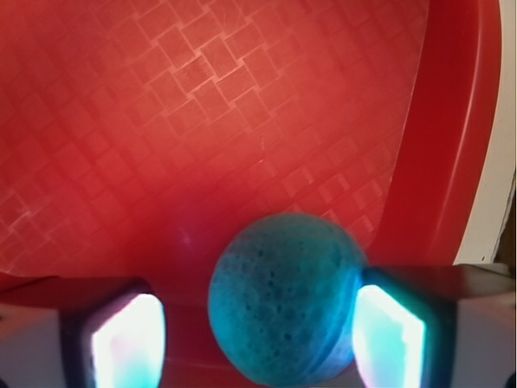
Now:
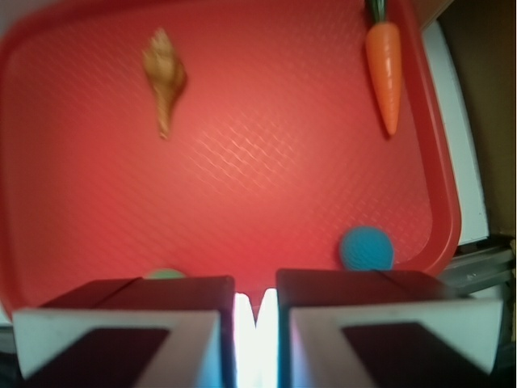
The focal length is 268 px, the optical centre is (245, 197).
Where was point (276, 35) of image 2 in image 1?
out of view
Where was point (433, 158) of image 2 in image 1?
[471, 96]
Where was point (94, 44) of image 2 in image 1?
out of view
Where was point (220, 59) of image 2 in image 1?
out of view
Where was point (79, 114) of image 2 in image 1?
out of view
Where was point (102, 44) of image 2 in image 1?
out of view
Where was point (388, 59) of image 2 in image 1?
out of view
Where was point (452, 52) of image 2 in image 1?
out of view
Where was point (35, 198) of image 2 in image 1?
out of view
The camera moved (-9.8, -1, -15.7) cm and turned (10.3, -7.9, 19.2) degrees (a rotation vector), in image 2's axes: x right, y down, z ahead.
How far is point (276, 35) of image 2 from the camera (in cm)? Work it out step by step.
Match in image 1: out of view, so can't triangulate
Depth ≈ 24.5 cm
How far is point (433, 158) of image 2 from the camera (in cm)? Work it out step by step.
Match in image 1: (471, 96)
Lens distortion: too large to triangulate
Depth ≈ 23.9 cm
